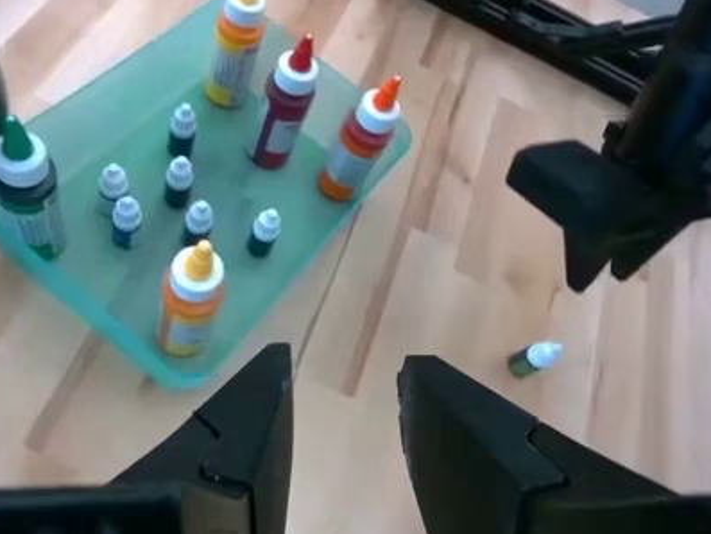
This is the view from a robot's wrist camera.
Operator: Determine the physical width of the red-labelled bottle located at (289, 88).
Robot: Somewhere near 1.2 inches.
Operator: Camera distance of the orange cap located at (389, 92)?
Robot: I'd say 14.8 inches.
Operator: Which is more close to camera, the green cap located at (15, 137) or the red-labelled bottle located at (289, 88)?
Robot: Looks like the green cap.
